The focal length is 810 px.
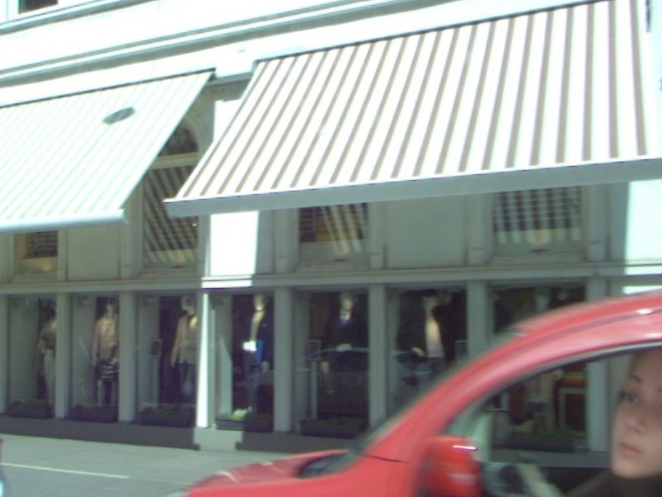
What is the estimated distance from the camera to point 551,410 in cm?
375

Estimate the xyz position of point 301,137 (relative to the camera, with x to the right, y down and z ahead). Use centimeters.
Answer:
(-36, -114, 890)

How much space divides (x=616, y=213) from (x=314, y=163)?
3.44 metres

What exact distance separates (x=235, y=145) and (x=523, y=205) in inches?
147

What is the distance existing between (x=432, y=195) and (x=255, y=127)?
104 inches

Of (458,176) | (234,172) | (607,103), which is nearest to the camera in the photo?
(458,176)

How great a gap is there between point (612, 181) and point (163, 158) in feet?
20.8

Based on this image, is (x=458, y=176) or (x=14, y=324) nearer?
(x=458, y=176)

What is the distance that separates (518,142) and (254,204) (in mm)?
2445

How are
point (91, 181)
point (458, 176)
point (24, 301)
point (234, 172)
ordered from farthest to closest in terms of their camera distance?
point (24, 301) > point (91, 181) > point (234, 172) > point (458, 176)

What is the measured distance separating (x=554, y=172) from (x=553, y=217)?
130 inches

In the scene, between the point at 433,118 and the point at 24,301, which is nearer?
the point at 433,118

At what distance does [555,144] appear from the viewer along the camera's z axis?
763 centimetres

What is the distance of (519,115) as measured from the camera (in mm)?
8231

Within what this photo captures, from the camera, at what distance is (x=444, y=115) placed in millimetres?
8627

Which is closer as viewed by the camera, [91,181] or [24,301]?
[91,181]

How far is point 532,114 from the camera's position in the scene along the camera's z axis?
819 cm

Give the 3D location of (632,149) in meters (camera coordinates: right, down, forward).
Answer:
(2.37, -0.75, 7.33)

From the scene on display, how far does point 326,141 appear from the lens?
8769 millimetres

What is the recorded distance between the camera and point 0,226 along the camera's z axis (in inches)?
356

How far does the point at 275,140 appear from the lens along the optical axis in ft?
29.5

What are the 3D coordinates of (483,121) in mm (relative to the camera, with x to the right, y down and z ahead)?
(1394, -1149, 8327)

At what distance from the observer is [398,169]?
7876mm
